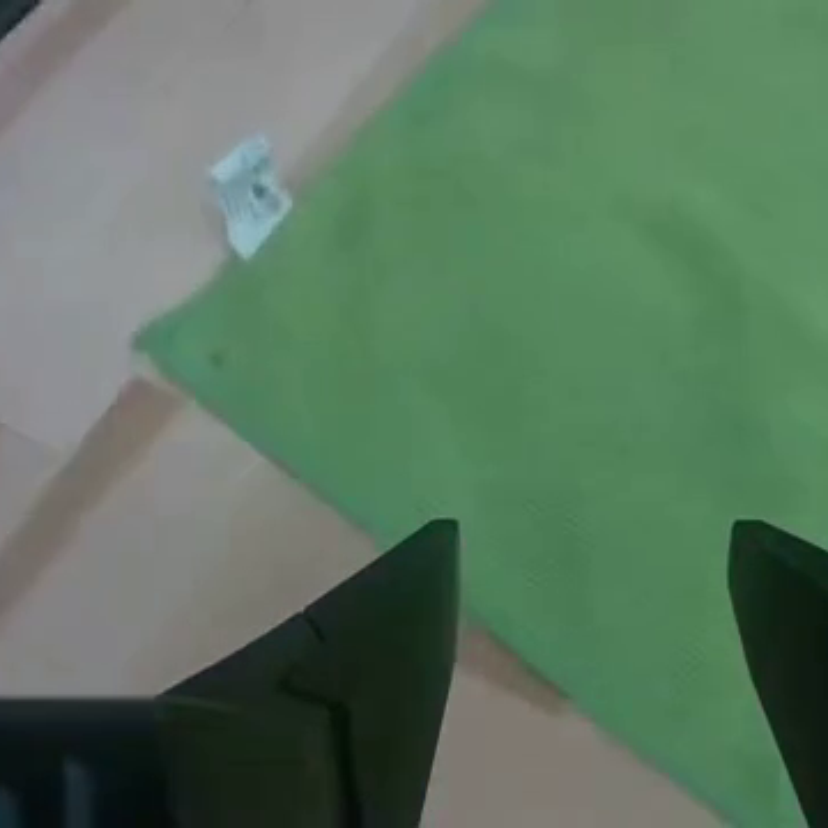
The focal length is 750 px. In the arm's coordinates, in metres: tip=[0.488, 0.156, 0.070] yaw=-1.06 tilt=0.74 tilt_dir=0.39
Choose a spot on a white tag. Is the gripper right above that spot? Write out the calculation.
White tag: at (249, 189)
Going straight down, the gripper lands at: (531, 608)
Offset right in the image ≈ -0.082 m
Offset up in the image ≈ 0.116 m
Image right, in the arm's axes = (cos(yaw), sin(yaw)) = (cos(-1.06), sin(-1.06)) = (0.489, -0.872)
Image up, in the arm's axes = (-sin(yaw), cos(yaw)) = (0.872, 0.489)
Move = offset right × image right + offset up × image up = -0.082 × (0.489, -0.872) + 0.116 × (0.872, 0.489) = (0.061, 0.128) m
Target = tip + move = (0.488, 0.156) + (0.061, 0.128) = (0.549, 0.284) m
Length of the move = √(0.061² + 0.128²) = 0.142 m
Lined up (within 0.02 m)? 0.142 ≥ 0.02, so no
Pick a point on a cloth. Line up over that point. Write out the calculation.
Cloth: at (753, 300)
Going straight down, the gripper lands at: (531, 608)
Offset right in the image ≈ 0.065 m
Offset up in the image ≈ 0.090 m
Image right, in the arm's axes = (cos(yaw), sin(yaw)) = (cos(-1.06), sin(-1.06)) = (0.489, -0.872)
Image up, in the arm's axes = (-sin(yaw), cos(yaw)) = (0.872, 0.489)
Move = offset right × image right + offset up × image up = 0.065 × (0.489, -0.872) + 0.090 × (0.872, 0.489) = (0.110, -0.013) m
Target = tip + move = (0.488, 0.156) + (0.110, -0.013) = (0.598, 0.143) m
Length of the move = √(0.110² + (-0.013)²) = 0.111 m
Lined up before the move (within 0.02 m)? 0.111 ≥ 0.02, so no
